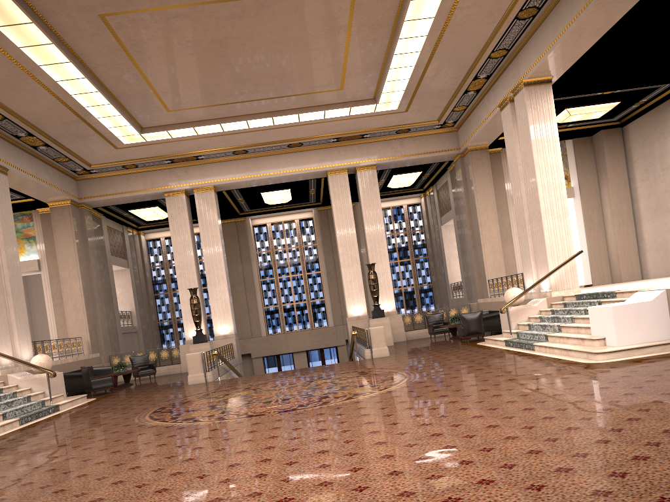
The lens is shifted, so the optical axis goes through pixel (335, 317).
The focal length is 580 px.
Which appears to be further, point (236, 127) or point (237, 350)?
point (237, 350)

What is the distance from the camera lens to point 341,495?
425cm

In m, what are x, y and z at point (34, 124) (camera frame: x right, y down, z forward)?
(-7.86, -5.04, 15.08)

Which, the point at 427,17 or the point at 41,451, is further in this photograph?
the point at 427,17

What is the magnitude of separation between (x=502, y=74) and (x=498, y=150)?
207 inches

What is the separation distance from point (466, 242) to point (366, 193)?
4.14 m

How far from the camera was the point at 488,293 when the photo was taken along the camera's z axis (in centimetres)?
1998

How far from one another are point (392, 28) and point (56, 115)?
8670mm

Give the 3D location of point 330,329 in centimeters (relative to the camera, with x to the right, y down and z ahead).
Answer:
(-23, 56, 2684)

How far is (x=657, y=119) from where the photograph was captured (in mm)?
18255

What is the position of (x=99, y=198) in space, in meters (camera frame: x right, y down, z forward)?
(-8.18, -4.12, 19.99)

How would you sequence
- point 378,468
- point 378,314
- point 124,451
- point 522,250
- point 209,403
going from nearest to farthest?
point 378,468
point 124,451
point 209,403
point 522,250
point 378,314

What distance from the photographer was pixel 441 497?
3894mm

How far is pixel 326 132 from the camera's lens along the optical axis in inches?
754

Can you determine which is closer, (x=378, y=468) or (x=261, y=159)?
(x=378, y=468)

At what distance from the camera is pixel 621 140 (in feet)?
66.1

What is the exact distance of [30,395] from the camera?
13.0m

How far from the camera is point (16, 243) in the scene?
605 inches

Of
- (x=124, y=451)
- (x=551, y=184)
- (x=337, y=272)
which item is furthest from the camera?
(x=337, y=272)

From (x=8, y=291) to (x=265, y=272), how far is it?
13982 mm

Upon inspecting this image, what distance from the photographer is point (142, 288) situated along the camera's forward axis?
86.5 feet

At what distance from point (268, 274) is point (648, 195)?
53.2ft

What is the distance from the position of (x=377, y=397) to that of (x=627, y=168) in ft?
54.0
